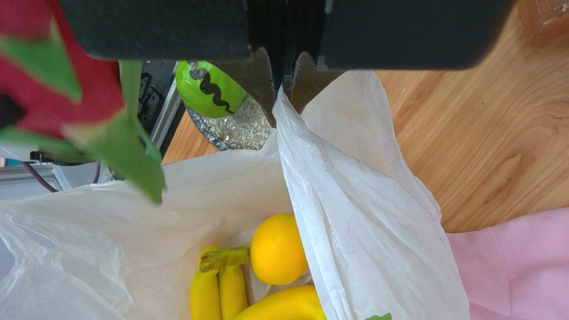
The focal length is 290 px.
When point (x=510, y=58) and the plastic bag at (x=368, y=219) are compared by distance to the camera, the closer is the plastic bag at (x=368, y=219).
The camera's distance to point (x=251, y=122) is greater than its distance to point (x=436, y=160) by 10cm.
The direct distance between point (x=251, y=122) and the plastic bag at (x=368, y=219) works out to 27cm.
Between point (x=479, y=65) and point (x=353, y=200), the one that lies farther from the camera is point (x=479, y=65).
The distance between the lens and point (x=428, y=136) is 26cm.
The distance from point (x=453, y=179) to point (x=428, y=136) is 4cm.
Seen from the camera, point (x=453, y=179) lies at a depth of 25cm.
